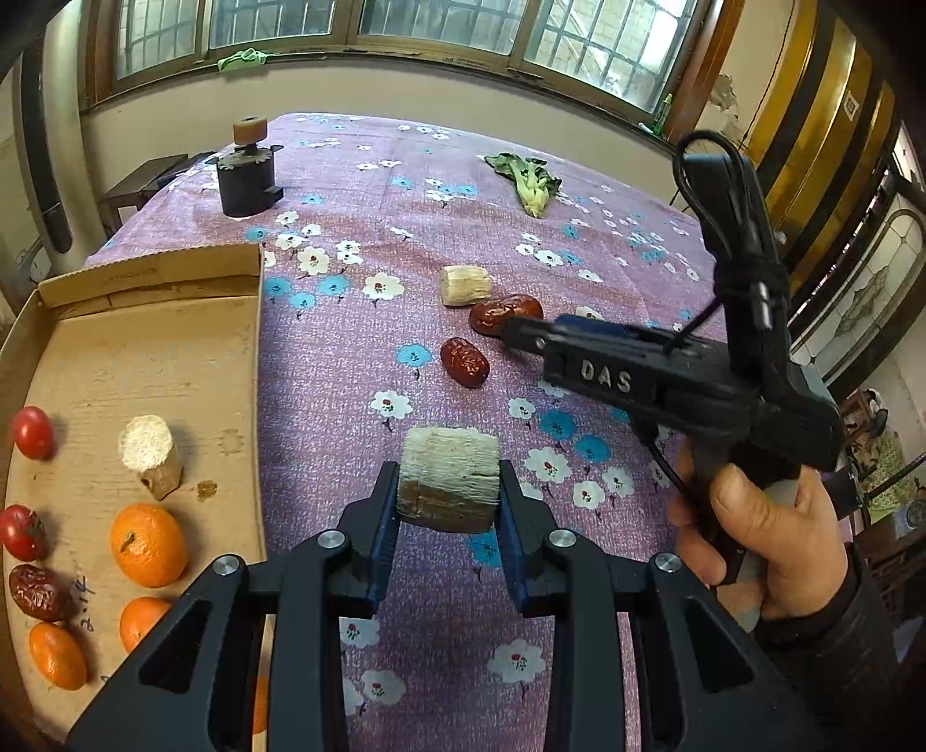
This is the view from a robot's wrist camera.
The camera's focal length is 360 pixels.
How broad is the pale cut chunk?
29 mm
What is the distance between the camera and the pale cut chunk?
99 mm
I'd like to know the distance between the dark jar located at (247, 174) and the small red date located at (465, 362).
259 mm
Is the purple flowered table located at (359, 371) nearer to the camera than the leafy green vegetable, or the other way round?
the purple flowered table
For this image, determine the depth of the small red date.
200 mm
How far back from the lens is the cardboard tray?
160 mm
